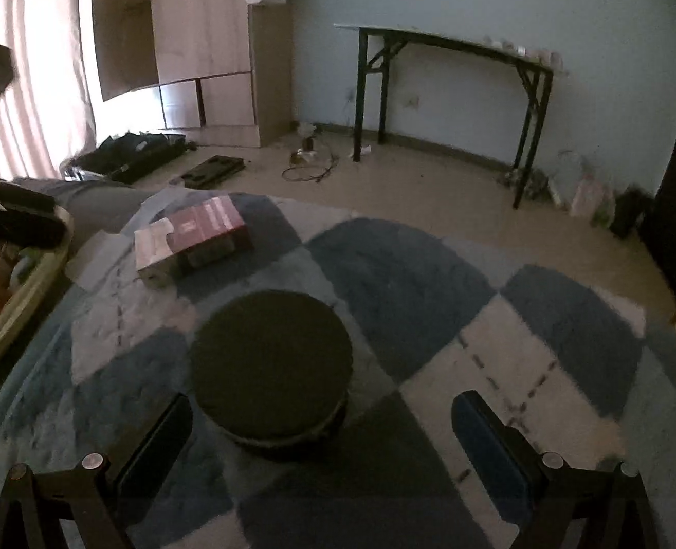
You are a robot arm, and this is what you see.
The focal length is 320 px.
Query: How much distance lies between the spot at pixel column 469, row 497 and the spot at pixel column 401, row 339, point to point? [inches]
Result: ~4.4 in.
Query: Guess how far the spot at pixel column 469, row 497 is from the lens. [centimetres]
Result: ~13.0 cm.
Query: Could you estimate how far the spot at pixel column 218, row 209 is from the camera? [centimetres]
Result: ~26.4 cm.
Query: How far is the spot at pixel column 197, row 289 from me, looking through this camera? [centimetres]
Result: ~24.0 cm.
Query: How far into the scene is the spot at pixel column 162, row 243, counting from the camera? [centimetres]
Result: ~23.9 cm.
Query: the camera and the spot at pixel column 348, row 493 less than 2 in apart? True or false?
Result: False.
